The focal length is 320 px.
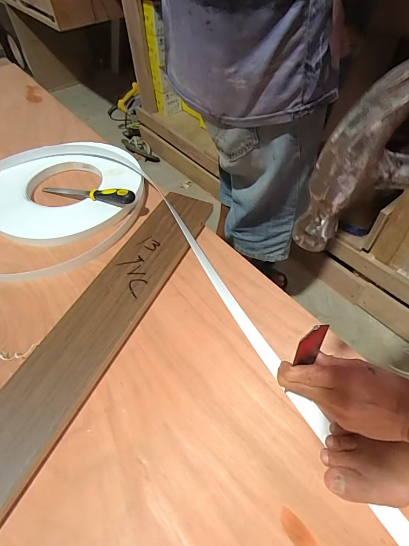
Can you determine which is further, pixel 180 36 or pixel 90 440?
pixel 180 36

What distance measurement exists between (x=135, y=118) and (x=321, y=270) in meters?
1.209

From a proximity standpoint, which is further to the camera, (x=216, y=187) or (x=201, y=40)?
(x=216, y=187)

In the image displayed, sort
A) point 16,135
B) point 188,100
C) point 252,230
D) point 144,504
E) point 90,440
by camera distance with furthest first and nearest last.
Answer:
point 16,135 → point 252,230 → point 188,100 → point 90,440 → point 144,504

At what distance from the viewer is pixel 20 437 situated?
1.249ft

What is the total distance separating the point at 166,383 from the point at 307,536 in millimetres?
227

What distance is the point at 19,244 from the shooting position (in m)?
0.593

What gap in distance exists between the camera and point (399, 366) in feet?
2.919

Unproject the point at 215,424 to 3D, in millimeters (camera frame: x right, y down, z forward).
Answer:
(14, 194, 403)

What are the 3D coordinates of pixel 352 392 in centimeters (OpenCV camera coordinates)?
(15.0, 12.1, 31.9)

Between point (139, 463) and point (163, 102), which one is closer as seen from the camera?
point (139, 463)

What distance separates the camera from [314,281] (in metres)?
1.073

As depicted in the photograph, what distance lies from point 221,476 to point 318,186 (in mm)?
349

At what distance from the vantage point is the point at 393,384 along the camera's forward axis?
32.7 cm

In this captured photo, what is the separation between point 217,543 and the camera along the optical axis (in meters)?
0.330

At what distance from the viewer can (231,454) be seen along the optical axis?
381 millimetres

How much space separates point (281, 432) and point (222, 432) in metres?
0.073

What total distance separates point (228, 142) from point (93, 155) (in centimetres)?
36.8

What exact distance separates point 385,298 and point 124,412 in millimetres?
808

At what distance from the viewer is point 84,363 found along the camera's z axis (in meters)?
0.441

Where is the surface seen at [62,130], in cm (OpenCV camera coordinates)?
(-40.7, -40.8, 90.1)

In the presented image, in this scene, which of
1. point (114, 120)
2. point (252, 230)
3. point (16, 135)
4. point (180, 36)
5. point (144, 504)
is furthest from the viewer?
point (114, 120)

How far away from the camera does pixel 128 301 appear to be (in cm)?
49.6
